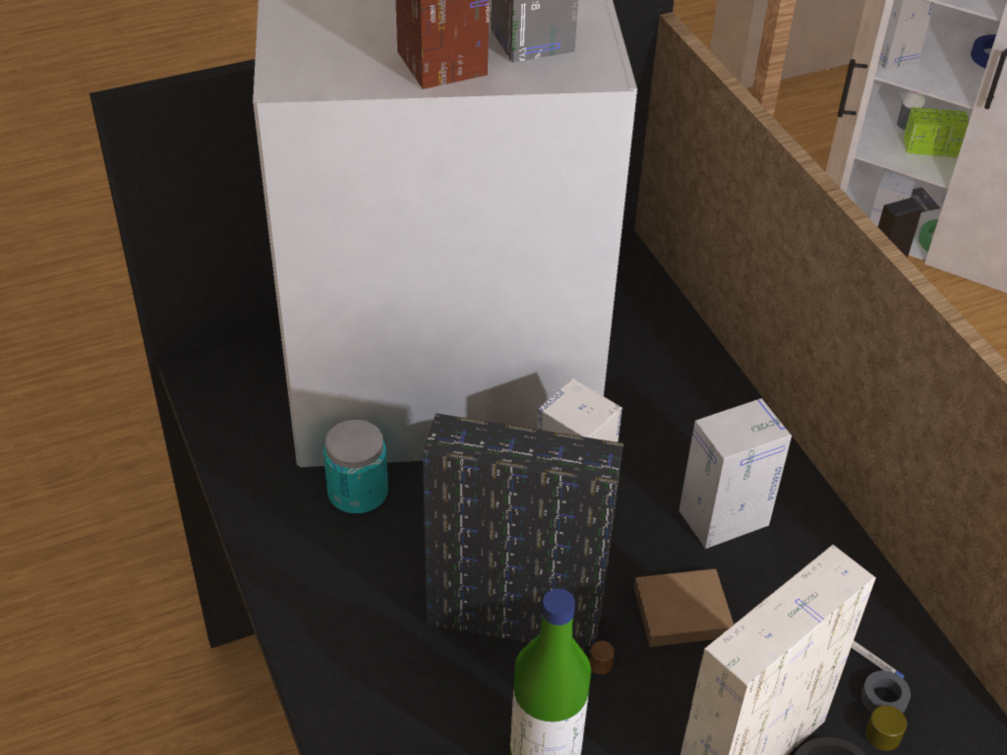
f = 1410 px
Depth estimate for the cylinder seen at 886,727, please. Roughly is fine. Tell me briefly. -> The depth of the cylinder seen at 886,727 is 1.5 metres.
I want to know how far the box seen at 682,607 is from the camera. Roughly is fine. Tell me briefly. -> The distance between the lens and the box seen at 682,607 is 1.7 metres.
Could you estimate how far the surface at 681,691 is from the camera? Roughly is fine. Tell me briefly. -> Along the camera's viewing axis, the surface at 681,691 is 1.6 metres out.
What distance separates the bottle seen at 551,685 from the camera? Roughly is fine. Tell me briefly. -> The range from the camera to the bottle seen at 551,685 is 1.4 metres.
